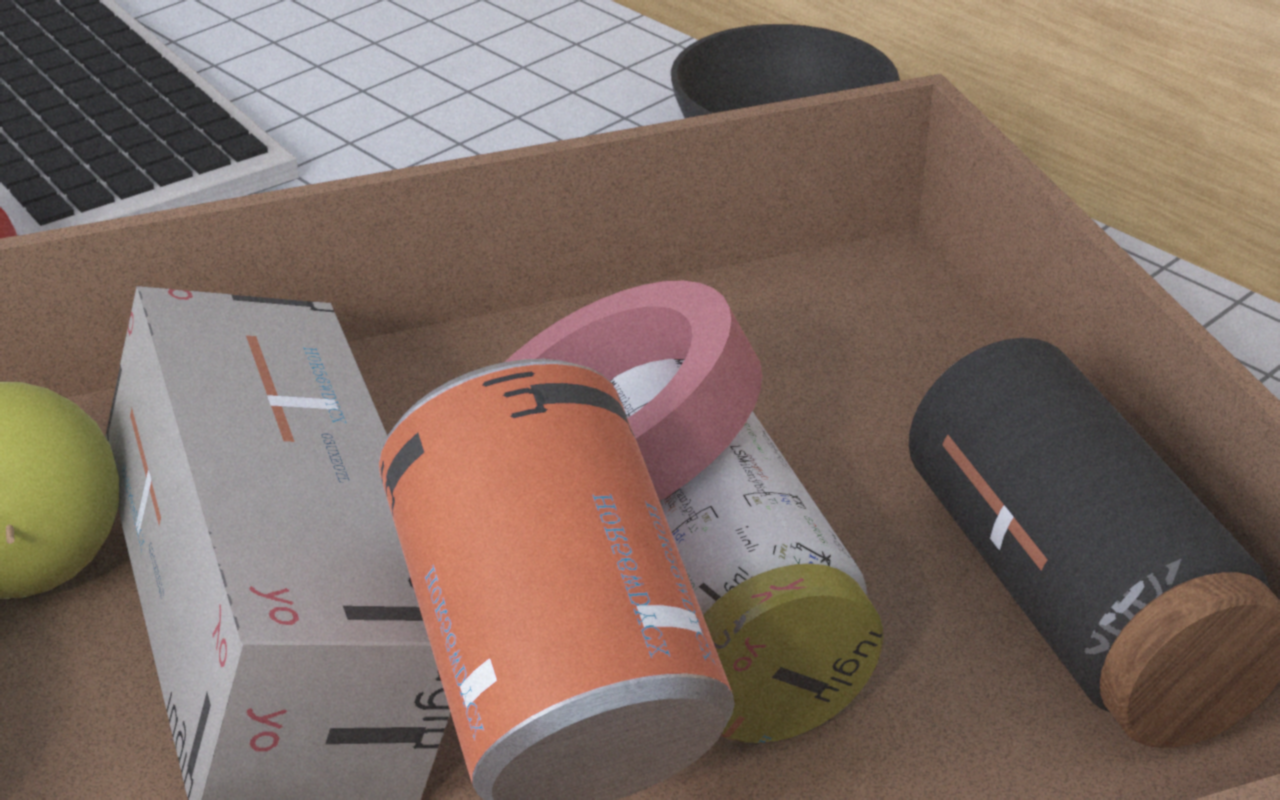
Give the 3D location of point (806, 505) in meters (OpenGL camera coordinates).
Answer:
(0.054, -0.034, -0.639)

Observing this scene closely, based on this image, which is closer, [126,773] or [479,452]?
[479,452]

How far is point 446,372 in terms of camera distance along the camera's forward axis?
0.802 metres

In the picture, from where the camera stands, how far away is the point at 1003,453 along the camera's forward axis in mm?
667

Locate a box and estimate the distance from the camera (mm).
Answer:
(270,554), 589 mm

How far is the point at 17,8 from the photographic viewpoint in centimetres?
103.4

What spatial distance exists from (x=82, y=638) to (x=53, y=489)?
56 mm

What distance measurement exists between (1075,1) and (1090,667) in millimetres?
527

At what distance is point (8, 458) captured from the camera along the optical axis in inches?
25.61

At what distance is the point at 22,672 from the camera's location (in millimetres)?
665

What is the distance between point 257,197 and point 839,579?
0.296 m

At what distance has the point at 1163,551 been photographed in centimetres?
61.4

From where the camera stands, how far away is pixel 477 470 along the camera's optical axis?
0.541m

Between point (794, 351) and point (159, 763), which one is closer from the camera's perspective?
point (159, 763)

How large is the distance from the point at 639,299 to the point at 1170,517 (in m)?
0.196

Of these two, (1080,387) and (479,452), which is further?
(1080,387)

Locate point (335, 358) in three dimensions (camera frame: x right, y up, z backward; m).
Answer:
(-0.106, 0.014, -0.694)

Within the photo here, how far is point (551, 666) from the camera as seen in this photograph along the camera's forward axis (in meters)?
0.510
